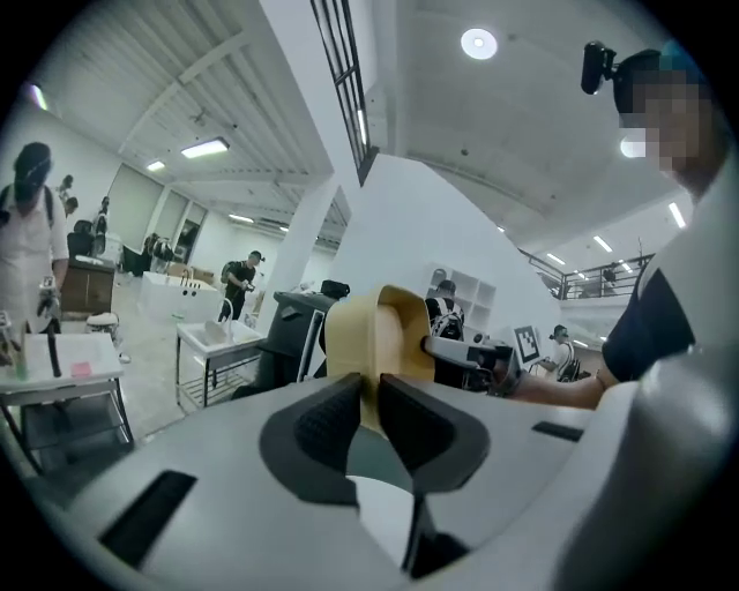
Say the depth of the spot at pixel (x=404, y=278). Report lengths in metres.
Close to 2.46 m.

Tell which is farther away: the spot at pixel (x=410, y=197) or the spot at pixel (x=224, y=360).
The spot at pixel (x=410, y=197), by depth.

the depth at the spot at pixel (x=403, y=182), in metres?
2.65 m, roughly.

